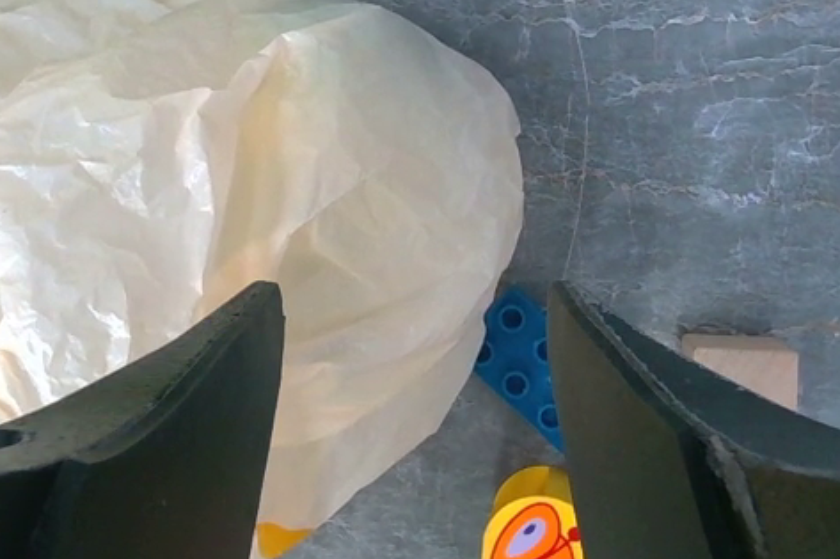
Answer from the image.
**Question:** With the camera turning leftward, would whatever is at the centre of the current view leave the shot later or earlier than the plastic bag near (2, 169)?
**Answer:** earlier

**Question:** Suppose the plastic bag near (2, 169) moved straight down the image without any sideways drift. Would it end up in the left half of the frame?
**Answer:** yes

